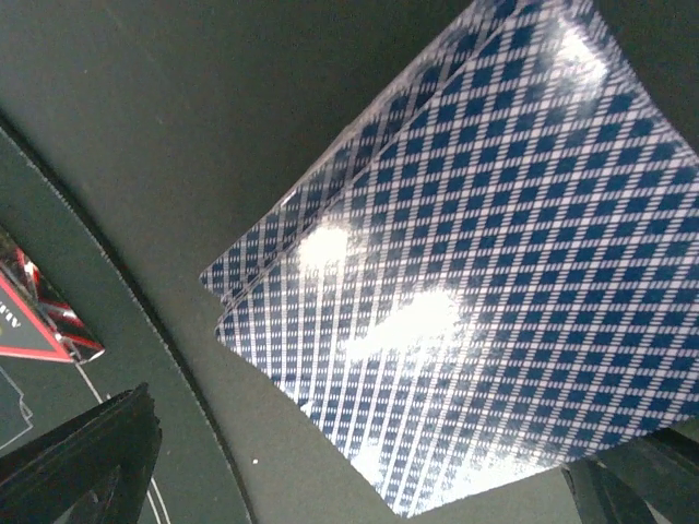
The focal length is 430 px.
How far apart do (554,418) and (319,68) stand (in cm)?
7.9

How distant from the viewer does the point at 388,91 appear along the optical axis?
0.067 meters

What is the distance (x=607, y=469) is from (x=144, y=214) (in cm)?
12.6

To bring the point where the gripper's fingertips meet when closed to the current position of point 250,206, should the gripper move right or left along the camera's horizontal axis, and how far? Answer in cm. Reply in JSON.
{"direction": "left", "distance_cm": 2.6}

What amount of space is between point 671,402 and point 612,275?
2.2 centimetres

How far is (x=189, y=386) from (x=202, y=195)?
0.218 feet

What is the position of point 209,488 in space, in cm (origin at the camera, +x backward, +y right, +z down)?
(-16.2, -5.2, 8.6)

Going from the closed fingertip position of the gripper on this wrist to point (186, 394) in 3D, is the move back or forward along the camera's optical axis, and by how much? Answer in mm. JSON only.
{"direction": "forward", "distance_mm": 49}

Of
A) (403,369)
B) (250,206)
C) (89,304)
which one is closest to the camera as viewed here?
(403,369)

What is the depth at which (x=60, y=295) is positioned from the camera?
148 millimetres

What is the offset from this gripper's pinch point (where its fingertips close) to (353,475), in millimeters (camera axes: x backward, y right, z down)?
(-35, 0, 32)

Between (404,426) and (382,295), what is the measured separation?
0.096ft

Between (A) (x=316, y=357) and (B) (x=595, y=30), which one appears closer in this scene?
(B) (x=595, y=30)

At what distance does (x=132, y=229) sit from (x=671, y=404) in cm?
13.2

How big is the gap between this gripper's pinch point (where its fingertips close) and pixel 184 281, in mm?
65

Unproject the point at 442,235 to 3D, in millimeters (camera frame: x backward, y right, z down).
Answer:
(-66, 15, -4)

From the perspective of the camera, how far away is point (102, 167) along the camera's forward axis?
0.121m

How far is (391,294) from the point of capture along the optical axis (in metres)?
0.074

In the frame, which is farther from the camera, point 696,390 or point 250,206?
point 250,206

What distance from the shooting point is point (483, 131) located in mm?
59

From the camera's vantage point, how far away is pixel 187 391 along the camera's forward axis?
14.4 cm

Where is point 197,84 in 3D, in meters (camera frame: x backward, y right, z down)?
(-0.099, -0.035, -0.042)

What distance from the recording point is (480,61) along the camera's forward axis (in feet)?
0.184

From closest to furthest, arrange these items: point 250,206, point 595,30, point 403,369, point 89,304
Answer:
1. point 595,30
2. point 403,369
3. point 250,206
4. point 89,304

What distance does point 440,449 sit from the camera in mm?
84

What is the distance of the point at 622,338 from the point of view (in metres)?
0.063
